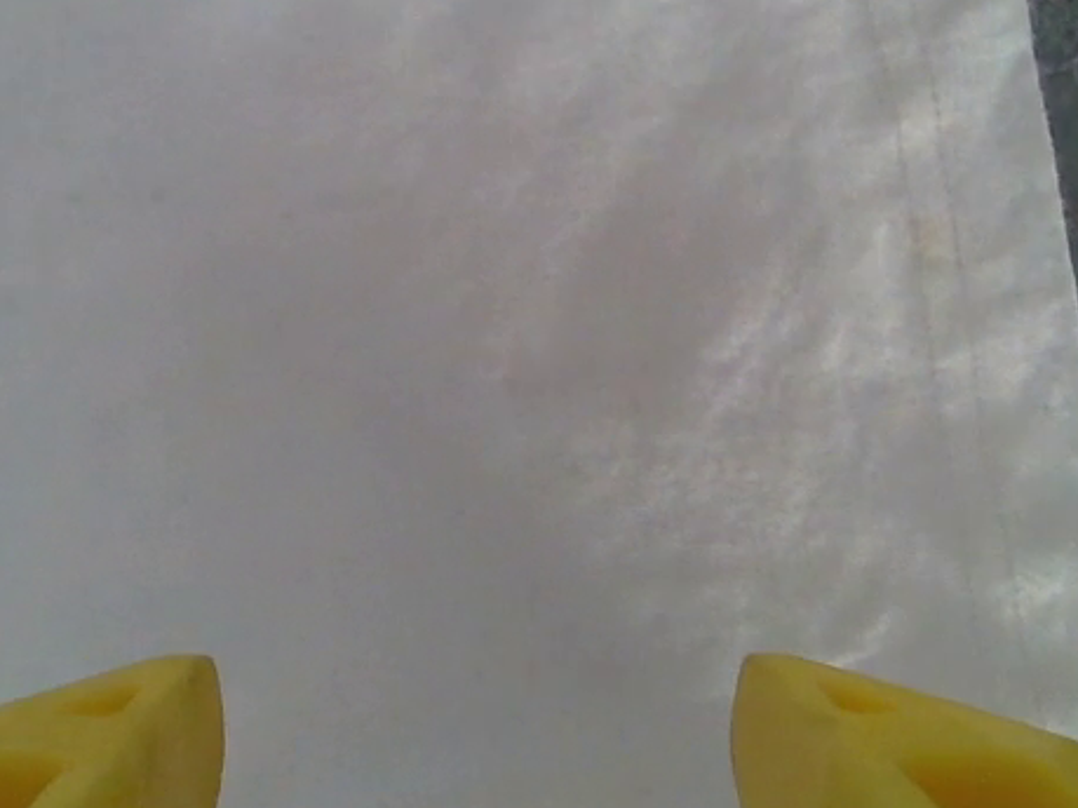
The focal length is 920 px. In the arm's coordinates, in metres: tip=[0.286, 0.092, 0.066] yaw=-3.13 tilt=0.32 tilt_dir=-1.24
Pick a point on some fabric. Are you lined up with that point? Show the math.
Fabric: pixel (442, 264)
Where the gripper would land: (511, 527)
Error right in the picture: about -0.011 m
Error up in the picture: about 0.041 m
Picture right, in the arm's axes = (cos(yaw), sin(yaw)) = (cos(-3.13), sin(-3.13)) = (-1.000, -0.012)
Picture up, in the arm's axes = (-sin(yaw), cos(yaw)) = (0.012, -1.000)
Move = error right * picture right + error up * picture up = -0.011 * (-1.000, -0.012) + 0.041 * (0.012, -1.000) = (0.011, -0.041) m
Goal = tip + move = (0.286, 0.092) + (0.011, -0.041) = (0.297, 0.051) m
Length of the move = sqrt(0.011^2 + (-0.041)^2) = 0.042 m
Lined up (within 0.02 m)? 0.042 >= 0.02, so no
